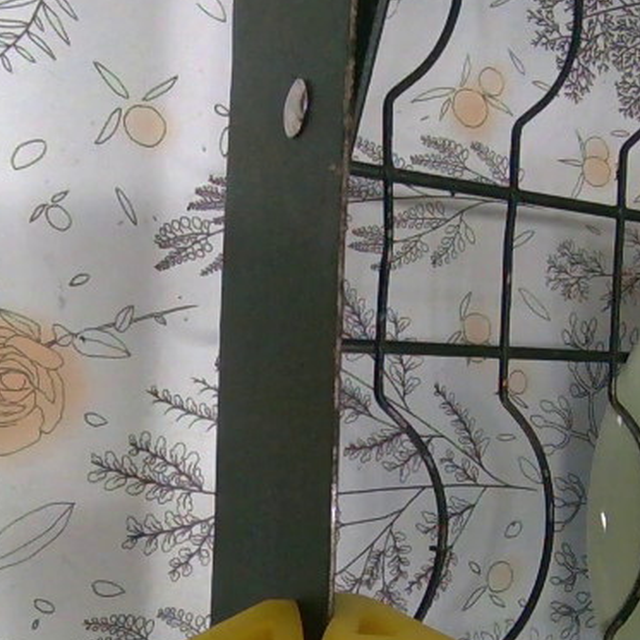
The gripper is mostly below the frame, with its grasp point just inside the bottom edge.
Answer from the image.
The distance between the lens and the dark bar at <249, 549> is 11.6 cm.
I need to move sideways to line up with the dark bar at <249, 549>, and the move is 1.0 cm to the left.
